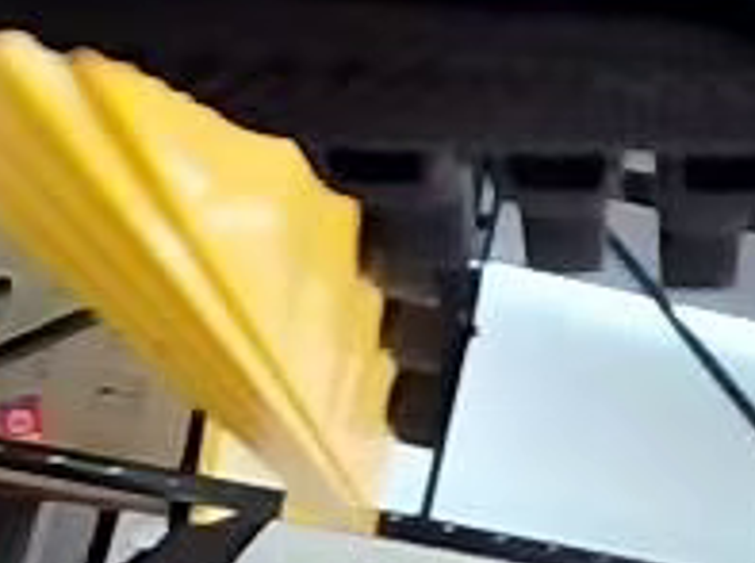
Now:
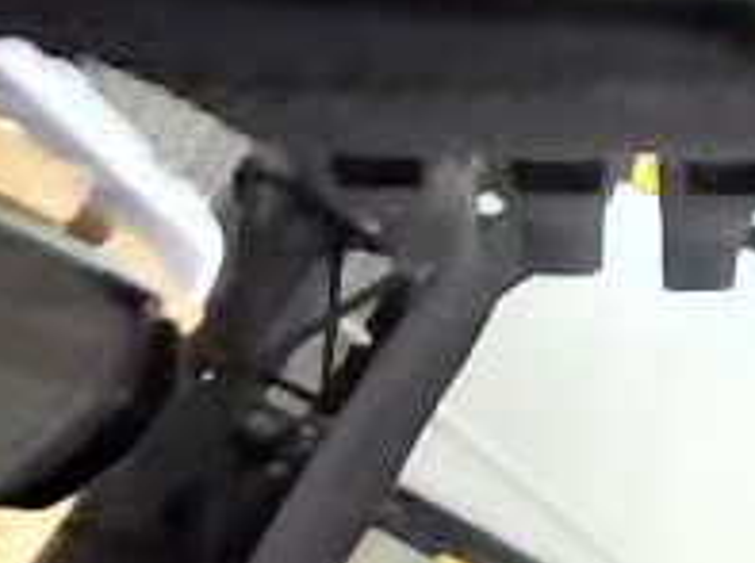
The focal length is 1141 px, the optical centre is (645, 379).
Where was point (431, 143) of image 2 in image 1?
on the gripper
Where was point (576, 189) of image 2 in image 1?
on the gripper
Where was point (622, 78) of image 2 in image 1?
on the gripper
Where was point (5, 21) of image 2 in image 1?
on the gripper
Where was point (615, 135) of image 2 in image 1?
on the gripper
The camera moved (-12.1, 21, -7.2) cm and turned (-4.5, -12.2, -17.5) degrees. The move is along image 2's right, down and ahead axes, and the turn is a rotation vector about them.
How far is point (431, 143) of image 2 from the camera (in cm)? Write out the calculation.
Match in image 1: it moves with the camera, so can't triangulate
Estimated depth: about 7.8 cm
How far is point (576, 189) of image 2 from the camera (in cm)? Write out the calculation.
Match in image 1: it moves with the camera, so can't triangulate
Estimated depth: about 10.2 cm
